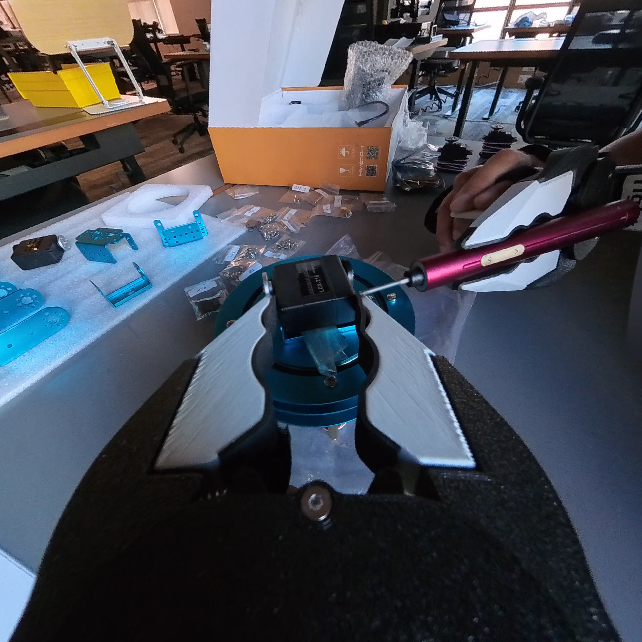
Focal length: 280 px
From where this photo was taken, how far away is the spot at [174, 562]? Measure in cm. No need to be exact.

4 centimetres

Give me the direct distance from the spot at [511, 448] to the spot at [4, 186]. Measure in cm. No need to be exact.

131 centimetres

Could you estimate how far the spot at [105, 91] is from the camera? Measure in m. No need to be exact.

1.05 metres

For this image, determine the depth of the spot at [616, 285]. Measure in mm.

276 millimetres

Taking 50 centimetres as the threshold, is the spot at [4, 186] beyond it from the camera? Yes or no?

Yes

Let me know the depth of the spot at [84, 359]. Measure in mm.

248 millimetres

